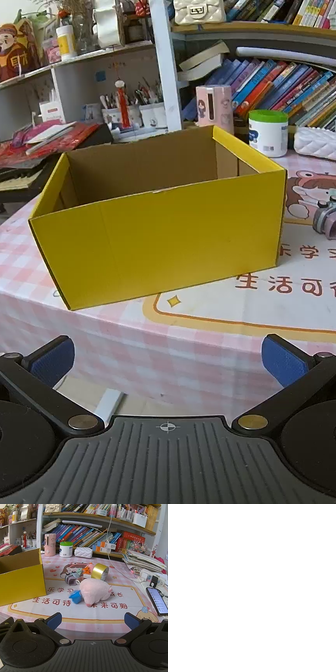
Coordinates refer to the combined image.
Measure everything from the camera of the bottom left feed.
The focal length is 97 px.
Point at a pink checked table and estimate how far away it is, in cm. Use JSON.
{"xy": [121, 628], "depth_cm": 25.7}
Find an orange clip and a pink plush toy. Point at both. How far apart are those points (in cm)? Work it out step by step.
Orange clip: pixel (86, 570), depth ≈ 43.7 cm
Pink plush toy: pixel (94, 592), depth ≈ 28.2 cm
Offset in the image plane ≈ 10.1 cm
Depth offset = 43.7 - 28.2 = 15.5 cm
Distance = √(offset in the image plane² + depth offset²) = √(10.1² + 15.5²) = 18.5 cm
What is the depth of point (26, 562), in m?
0.370
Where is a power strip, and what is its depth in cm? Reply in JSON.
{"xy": [161, 582], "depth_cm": 46.7}
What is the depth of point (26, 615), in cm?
23.1
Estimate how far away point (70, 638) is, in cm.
23.4
